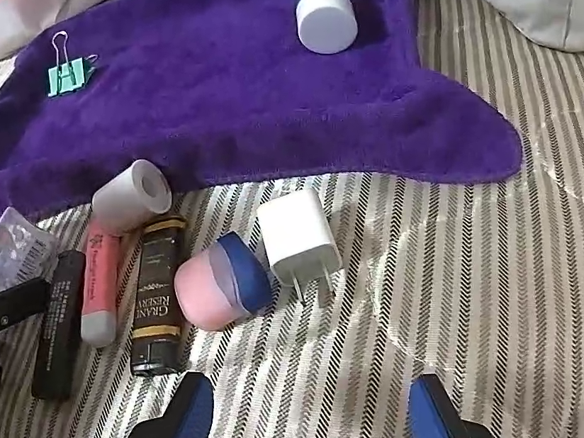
Width of the white charger please. (Unit: cm)
2.7 cm
